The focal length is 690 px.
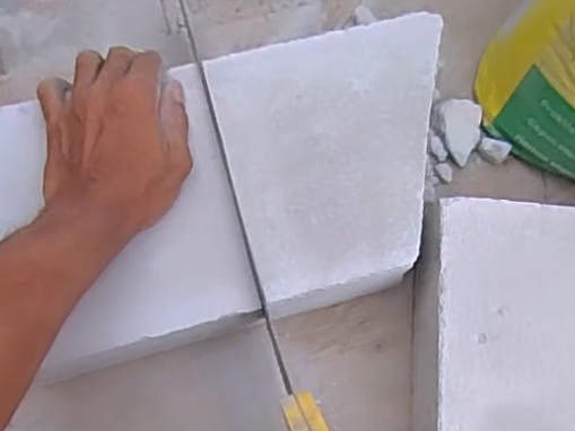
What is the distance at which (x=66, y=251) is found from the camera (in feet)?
1.293

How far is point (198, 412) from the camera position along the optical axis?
1.714ft

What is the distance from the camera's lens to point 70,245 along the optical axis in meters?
0.400

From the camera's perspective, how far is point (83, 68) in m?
0.497

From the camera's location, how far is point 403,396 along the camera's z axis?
0.536 m

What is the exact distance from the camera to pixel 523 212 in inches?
19.93

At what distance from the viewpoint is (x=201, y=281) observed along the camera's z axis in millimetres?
488

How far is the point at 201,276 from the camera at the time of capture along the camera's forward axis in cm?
48.8

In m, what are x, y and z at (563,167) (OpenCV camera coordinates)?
(0.220, -0.036, 0.571)

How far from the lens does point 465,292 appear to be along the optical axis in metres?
0.489
